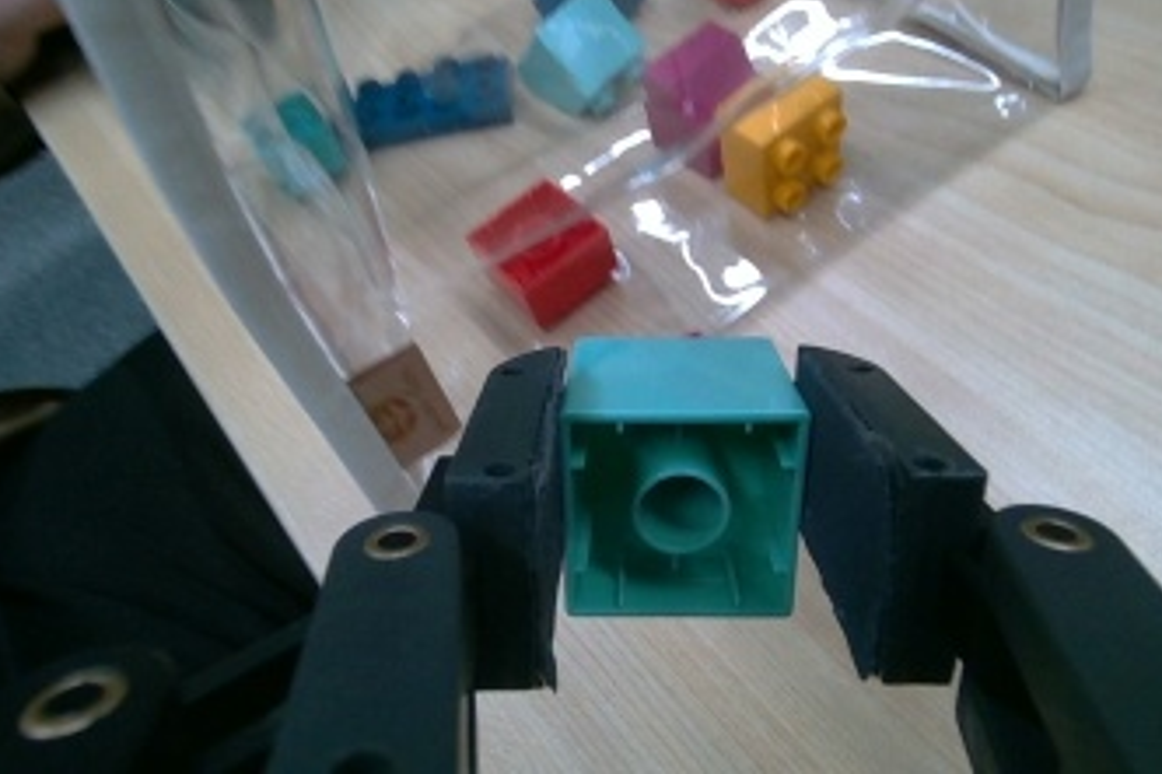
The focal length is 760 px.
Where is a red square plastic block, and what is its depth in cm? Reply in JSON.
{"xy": [551, 274], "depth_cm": 21.8}
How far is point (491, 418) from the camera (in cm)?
8.4
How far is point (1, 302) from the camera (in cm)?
134.3
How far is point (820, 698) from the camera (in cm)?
16.4
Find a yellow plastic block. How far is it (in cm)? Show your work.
Location: (782, 141)
Endpoints: (726, 188), (845, 120)
Size in pixels = √((845 - 726)² + (188 - 120)²) = 137 px
Physical size ≈ 4.0 cm
Depth = focal length · physical size / size in pixels = 760 · 4.0 / 137 = 22.2 cm
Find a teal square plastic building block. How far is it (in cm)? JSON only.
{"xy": [684, 418], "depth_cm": 8.8}
